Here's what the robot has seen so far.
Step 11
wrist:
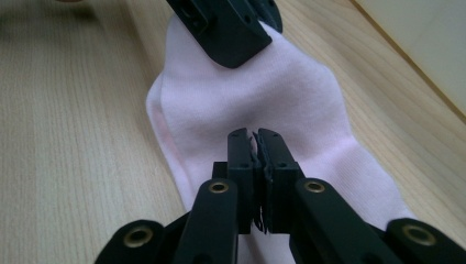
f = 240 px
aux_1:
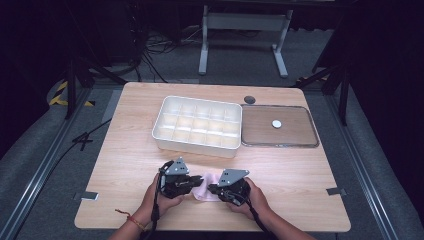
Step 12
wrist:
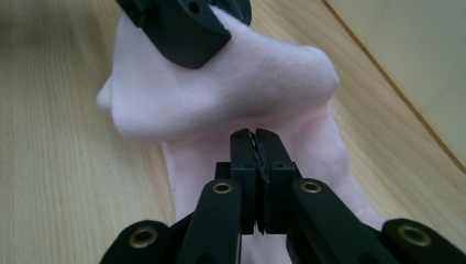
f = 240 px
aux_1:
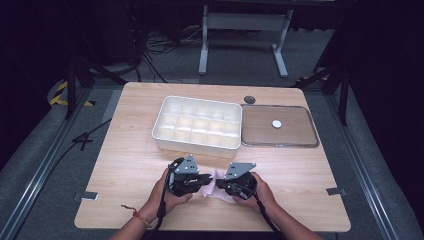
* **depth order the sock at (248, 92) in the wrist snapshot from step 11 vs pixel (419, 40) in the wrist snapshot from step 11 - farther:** pixel (419, 40) in the wrist snapshot from step 11
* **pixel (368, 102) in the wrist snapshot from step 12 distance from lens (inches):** 5.6
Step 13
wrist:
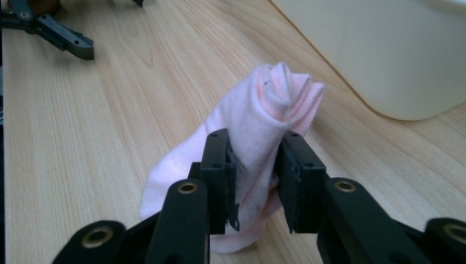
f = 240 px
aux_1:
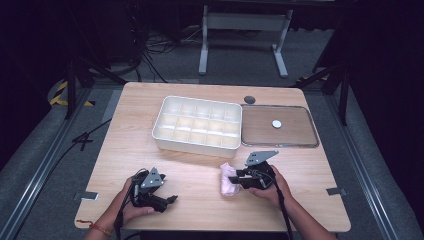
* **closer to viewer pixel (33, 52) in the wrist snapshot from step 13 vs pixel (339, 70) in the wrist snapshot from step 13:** pixel (339, 70) in the wrist snapshot from step 13
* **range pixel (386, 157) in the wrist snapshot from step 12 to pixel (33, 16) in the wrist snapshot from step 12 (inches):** 10.3
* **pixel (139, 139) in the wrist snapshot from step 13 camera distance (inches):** 6.4
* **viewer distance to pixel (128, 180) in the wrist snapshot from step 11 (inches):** 4.4
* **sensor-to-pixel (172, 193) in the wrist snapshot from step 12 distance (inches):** 4.6
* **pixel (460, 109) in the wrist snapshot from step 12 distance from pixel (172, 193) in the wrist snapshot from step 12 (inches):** 5.6
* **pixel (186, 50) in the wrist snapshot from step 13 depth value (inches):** 8.0
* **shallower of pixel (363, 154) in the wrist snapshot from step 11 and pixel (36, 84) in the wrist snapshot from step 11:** pixel (363, 154) in the wrist snapshot from step 11
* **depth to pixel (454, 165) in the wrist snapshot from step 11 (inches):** 4.6
